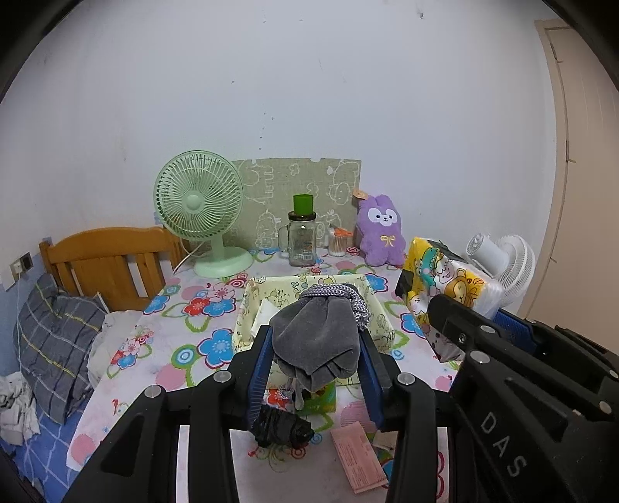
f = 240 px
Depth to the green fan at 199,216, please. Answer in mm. approx. 475 millimeters
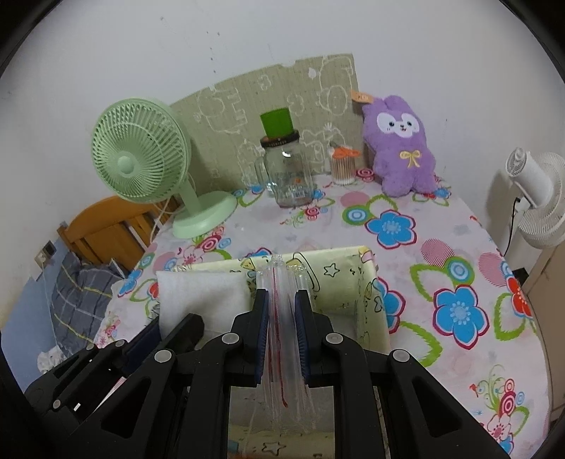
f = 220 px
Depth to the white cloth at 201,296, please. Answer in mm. approx. 138 millimeters
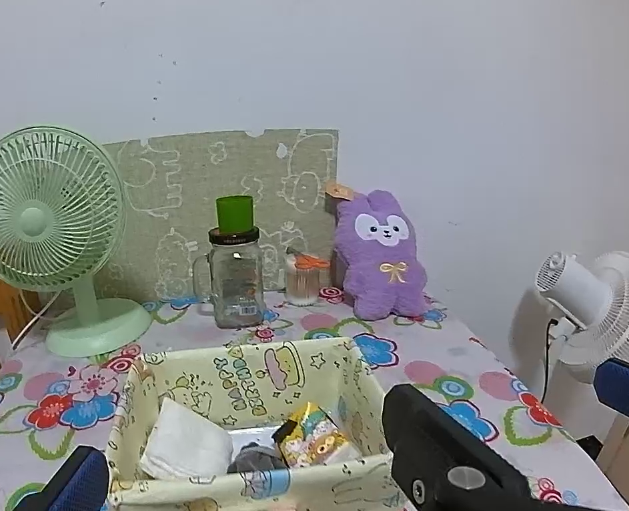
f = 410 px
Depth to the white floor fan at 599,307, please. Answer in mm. approx. 675 millimeters
